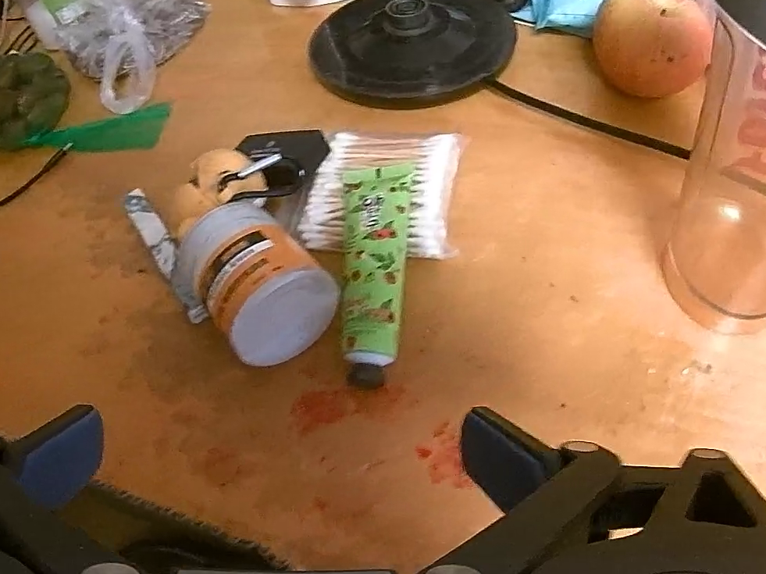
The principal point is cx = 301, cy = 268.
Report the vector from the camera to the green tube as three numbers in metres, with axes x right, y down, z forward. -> (0.030, -0.001, 0.246)
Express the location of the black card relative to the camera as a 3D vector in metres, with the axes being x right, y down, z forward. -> (-0.009, -0.071, 0.322)
